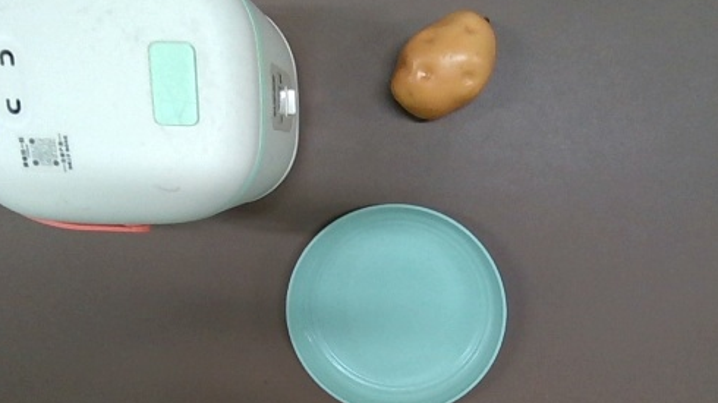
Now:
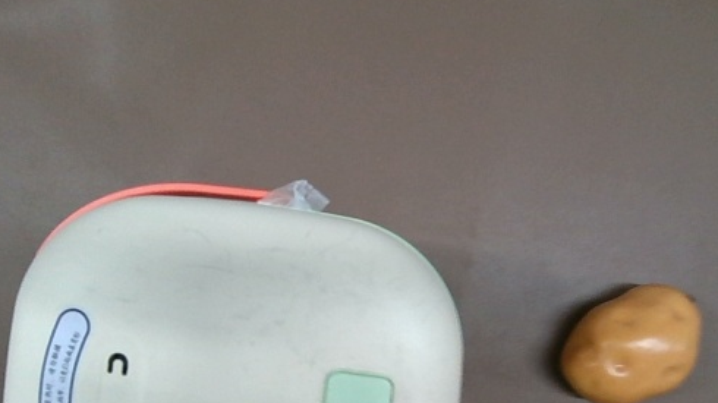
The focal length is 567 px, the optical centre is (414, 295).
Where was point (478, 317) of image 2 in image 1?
[329, 63]
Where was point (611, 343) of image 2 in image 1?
[417, 58]
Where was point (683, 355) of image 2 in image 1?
[477, 61]
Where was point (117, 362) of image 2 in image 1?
[6, 56]
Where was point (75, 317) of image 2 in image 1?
out of view
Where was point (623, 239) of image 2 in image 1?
out of view
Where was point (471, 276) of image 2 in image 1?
[318, 28]
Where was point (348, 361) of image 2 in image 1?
[160, 34]
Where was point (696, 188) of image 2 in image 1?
out of view
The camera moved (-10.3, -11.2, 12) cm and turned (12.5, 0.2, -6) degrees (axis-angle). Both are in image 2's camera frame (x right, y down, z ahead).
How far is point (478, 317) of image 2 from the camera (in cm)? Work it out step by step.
Same point in image 1: (329, 63)
Lens distortion: small
With the camera's turn undone = (329, 63) rotated by (-12.5, -0.2, 6) degrees = (349, 190)
Shift in x = 349 - 478 = -129 px
Pixels from centre = 349 - 414 = -65 px
Depth = (focal length × move right - pixels from centre × move ahead) / shift = (567 × (-10.3) - (-65) × 12) / (-129) = (-5840.1 - (-780)) / (-129) = -5060.1 / (-129) = 39.2 cm
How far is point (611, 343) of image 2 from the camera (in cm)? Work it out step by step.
Same point in image 1: (417, 58)
Lens distortion: small
With the camera's turn undone = (417, 58) rotated by (-12.5, -0.2, 6) degrees = (432, 194)
Shift in x = 432 - 611 = -179 px
Pixels from centre = 432 - 414 = 18 px
Depth = (focal length × move right - pixels from centre × move ahead) / shift = (567 × (-10.3) - 18 × 12) / (-179) = (-5840.1 - 216) / (-179) = -6056.1 / (-179) = 33.8 cm
